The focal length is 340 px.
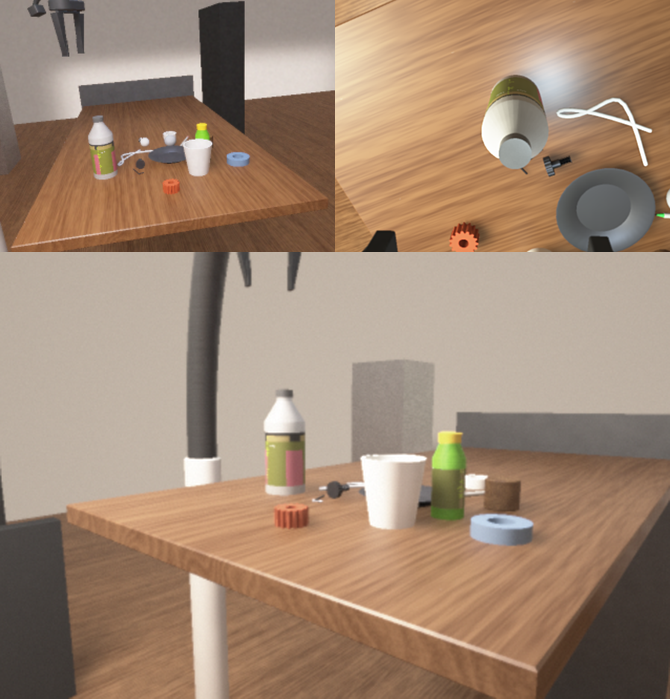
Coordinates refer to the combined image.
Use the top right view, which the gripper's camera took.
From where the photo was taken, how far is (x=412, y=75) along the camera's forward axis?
1.545 feet

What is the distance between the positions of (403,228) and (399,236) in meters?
0.018

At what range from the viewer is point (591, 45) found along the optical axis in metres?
0.447

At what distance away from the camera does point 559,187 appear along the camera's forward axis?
521 mm

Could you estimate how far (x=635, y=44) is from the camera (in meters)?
0.444

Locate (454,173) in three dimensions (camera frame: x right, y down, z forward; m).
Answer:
(-0.071, 0.069, 0.519)

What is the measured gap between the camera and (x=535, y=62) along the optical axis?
45.8 cm

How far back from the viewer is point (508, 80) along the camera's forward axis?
43.8cm

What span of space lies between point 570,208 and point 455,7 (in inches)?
13.06

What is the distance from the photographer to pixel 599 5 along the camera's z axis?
1.409 feet

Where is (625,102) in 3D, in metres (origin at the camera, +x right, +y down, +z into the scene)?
(0.171, -0.033, 0.472)

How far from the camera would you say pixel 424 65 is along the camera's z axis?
1.527 ft

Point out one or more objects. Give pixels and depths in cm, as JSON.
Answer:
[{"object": "gear", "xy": [464, 239], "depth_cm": 53.1}, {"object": "bottle", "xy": [515, 122], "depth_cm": 33.0}, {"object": "bolt", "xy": [554, 164], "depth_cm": 48.7}, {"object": "plate", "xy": [605, 208], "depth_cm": 52.6}]
